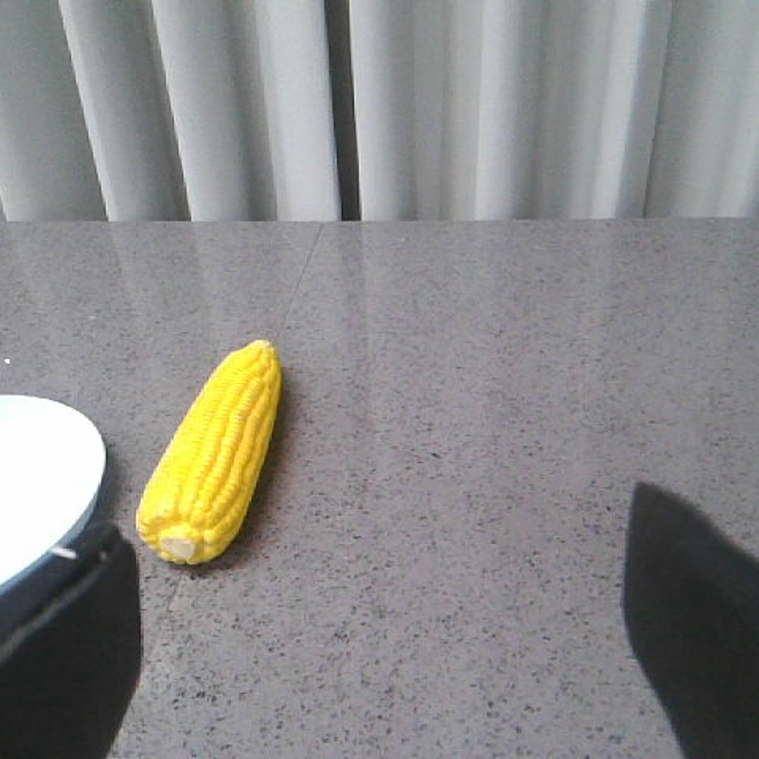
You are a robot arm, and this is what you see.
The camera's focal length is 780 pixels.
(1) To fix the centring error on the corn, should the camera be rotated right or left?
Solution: left
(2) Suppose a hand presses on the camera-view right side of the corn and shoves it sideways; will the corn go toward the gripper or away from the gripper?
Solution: away from the gripper
